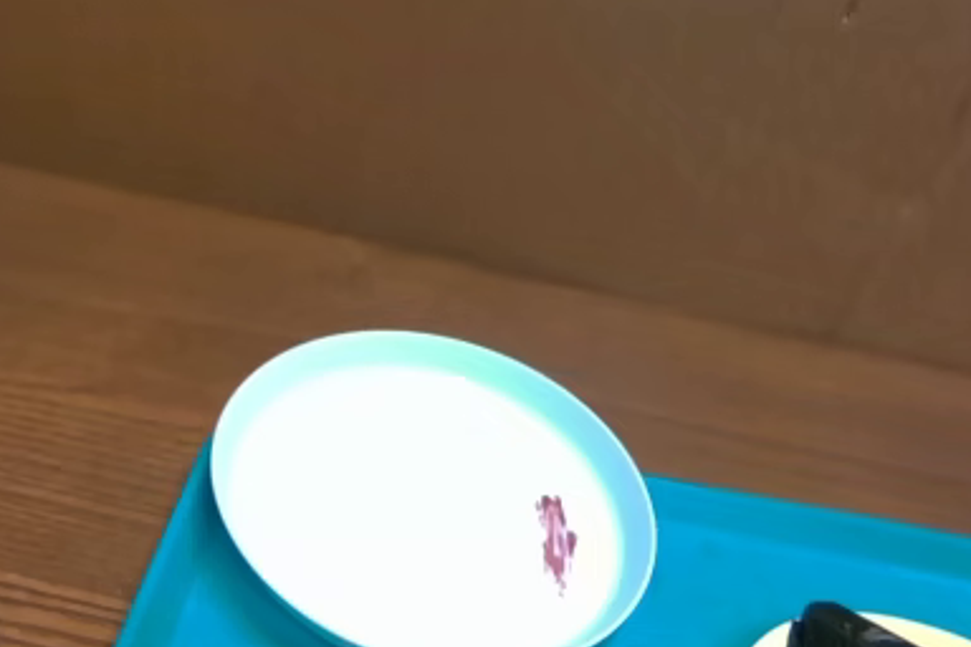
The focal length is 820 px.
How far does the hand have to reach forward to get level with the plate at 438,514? about 216 millimeters
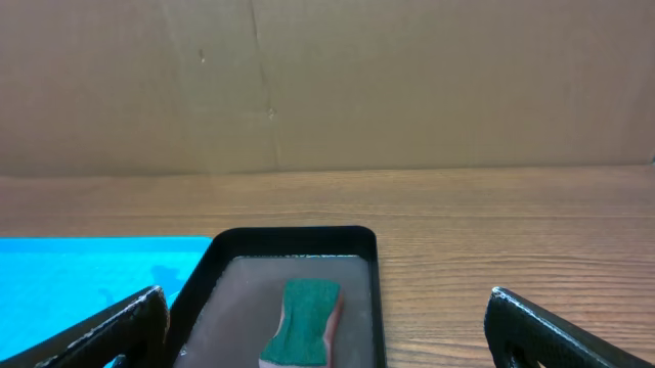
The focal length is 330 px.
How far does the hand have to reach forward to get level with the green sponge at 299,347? about 113 millimeters
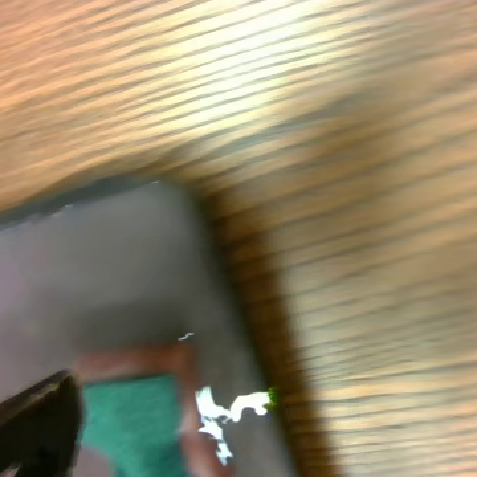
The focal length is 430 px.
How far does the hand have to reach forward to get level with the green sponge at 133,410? about 76 millimeters
